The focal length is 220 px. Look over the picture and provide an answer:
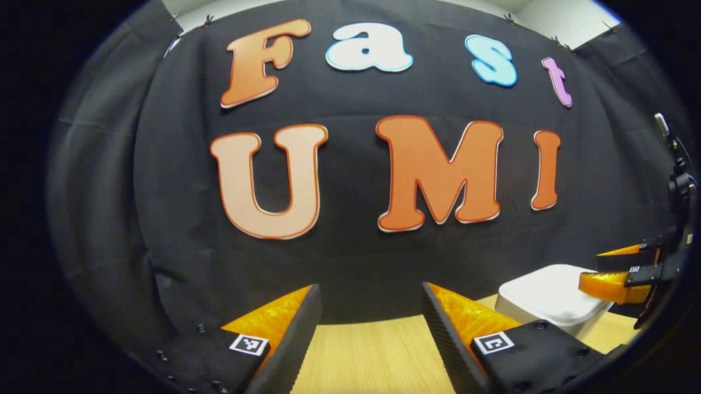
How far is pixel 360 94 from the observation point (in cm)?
51.2

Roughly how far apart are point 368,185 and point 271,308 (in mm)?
460

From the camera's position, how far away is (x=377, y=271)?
0.58 m

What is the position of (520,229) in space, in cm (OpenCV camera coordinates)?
(56.6, 13.1, 56.8)

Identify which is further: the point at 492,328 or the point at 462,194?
the point at 462,194

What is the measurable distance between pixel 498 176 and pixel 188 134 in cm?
91.5

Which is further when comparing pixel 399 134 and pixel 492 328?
pixel 399 134

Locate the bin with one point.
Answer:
(550, 297)

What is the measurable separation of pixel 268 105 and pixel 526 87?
0.87 metres

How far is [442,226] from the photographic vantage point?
57.2 cm

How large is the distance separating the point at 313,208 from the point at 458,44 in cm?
76.5

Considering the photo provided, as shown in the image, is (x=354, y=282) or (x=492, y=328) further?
(x=354, y=282)

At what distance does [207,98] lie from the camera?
0.48m

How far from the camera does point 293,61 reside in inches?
19.32

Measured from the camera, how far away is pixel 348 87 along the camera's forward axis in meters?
0.51

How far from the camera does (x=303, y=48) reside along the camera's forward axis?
487 mm

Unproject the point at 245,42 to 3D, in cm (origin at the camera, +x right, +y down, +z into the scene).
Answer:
(-34.9, -54.4, 46.1)

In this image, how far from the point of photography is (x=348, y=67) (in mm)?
495
